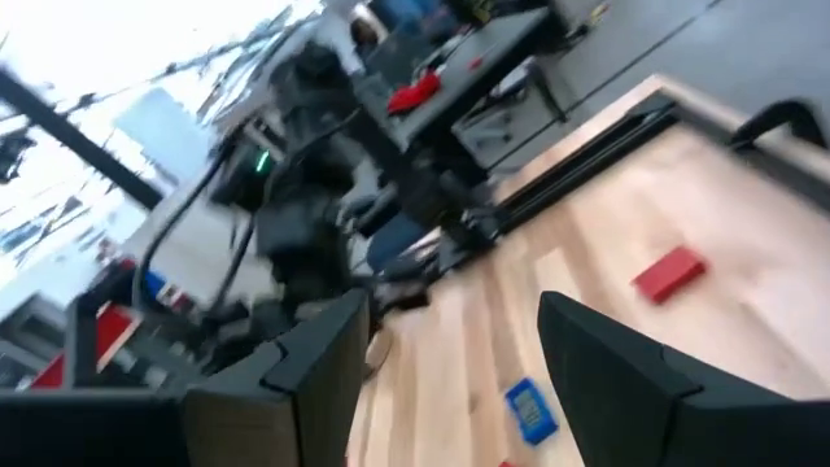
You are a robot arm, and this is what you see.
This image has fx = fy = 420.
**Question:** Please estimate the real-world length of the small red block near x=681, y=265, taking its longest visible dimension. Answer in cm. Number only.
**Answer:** 6.5

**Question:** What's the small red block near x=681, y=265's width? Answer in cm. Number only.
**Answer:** 3.5

